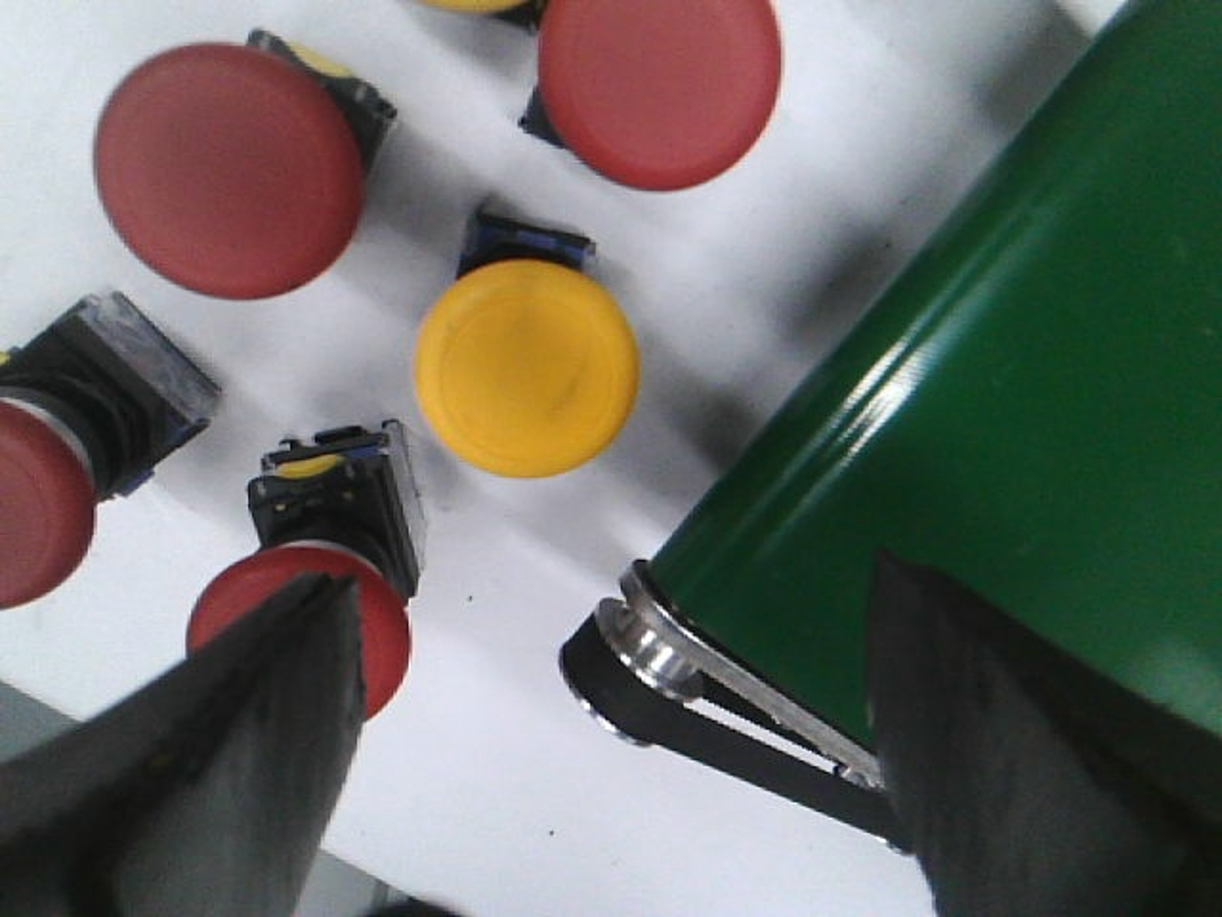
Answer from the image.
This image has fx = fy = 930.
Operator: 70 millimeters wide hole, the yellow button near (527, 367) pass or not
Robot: Yes
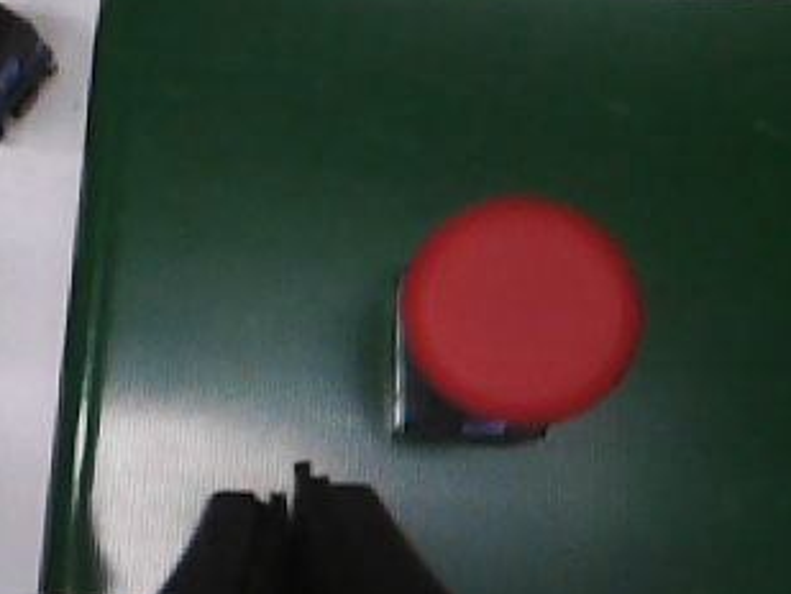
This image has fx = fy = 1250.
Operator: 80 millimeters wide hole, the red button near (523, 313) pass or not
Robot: Yes
